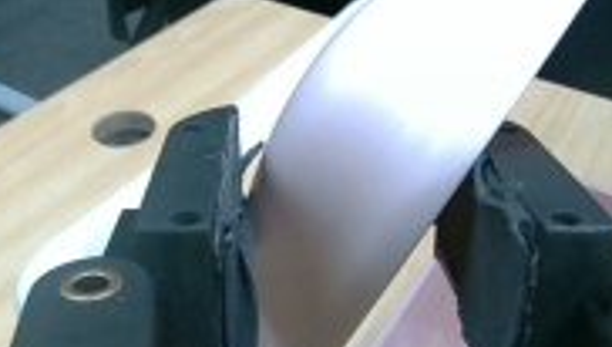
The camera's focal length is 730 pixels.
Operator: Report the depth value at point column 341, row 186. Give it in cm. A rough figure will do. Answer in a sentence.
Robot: From the viewpoint of this photo, point column 341, row 186 is 9 cm away.
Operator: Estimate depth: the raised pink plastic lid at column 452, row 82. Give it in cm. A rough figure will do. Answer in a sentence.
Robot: The depth of the raised pink plastic lid at column 452, row 82 is 9 cm.
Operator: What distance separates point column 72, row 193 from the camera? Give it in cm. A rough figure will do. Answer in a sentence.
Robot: Point column 72, row 193 has a depth from the camera of 50 cm.
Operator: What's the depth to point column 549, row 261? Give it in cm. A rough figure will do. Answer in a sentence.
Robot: The z-distance from the camera to point column 549, row 261 is 8 cm.
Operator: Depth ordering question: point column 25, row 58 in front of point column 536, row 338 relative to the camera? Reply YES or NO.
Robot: NO
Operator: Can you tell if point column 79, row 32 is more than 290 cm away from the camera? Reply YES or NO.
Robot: NO
